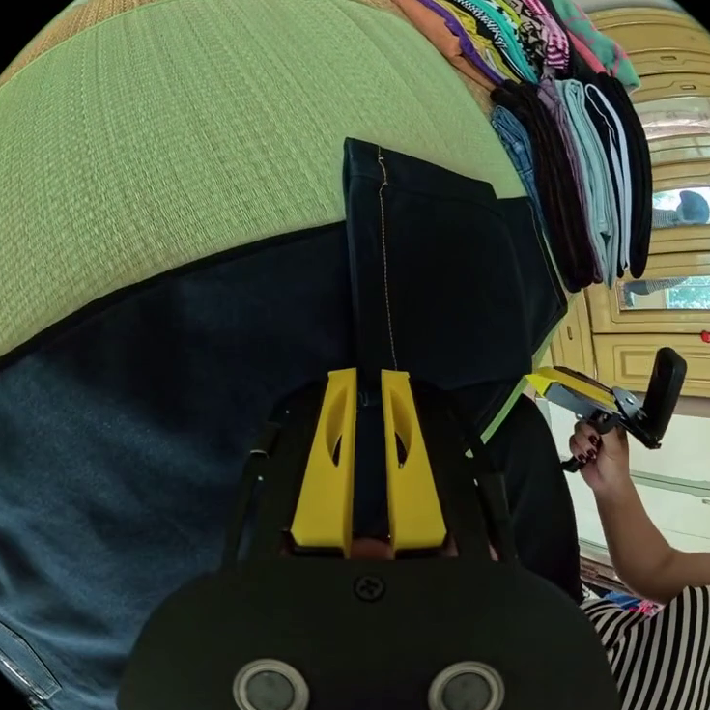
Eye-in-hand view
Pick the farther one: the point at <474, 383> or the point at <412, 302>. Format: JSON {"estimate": "point at <474, 383>"}
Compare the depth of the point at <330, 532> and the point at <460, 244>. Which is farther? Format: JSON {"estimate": "point at <460, 244>"}
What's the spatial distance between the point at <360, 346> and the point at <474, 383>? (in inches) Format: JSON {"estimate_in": 6.1}
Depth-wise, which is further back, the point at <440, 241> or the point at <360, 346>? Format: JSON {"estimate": "point at <440, 241>"}
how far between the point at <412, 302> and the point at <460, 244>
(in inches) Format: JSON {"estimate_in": 3.9}
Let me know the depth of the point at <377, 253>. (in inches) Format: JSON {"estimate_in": 9.3}
